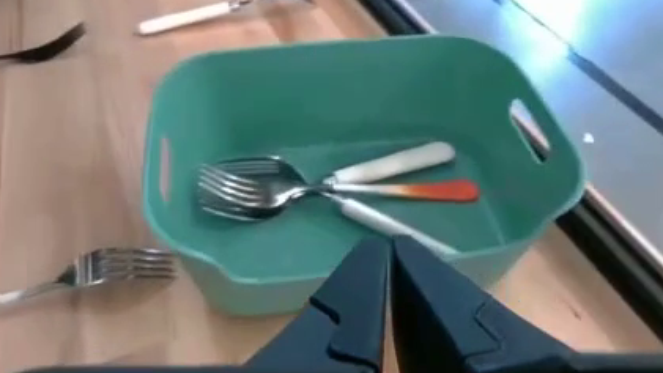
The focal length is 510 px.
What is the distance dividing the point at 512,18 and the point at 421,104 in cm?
213.6

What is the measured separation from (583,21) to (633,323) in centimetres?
232.4

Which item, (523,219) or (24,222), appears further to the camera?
(24,222)

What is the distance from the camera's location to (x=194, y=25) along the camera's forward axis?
1.543ft

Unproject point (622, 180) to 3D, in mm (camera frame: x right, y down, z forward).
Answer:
(909, -20, 1574)

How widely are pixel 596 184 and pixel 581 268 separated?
1430 millimetres

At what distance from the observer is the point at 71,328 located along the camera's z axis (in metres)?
0.268

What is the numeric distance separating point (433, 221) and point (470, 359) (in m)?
0.259

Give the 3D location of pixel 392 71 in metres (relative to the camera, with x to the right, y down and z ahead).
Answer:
(0.041, -0.077, 0.338)

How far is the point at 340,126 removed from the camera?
0.353 meters

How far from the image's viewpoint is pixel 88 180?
338 mm

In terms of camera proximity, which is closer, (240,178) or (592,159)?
(240,178)

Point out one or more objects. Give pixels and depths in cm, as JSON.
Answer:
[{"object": "red-handled fork", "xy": [345, 183], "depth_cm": 32.0}]

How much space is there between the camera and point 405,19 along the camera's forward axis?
459 millimetres

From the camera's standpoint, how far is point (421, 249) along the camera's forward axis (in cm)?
9.7

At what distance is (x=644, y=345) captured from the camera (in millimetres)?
264

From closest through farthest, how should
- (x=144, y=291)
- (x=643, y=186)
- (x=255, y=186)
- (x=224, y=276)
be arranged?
(x=224, y=276), (x=144, y=291), (x=255, y=186), (x=643, y=186)

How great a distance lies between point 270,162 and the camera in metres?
0.326
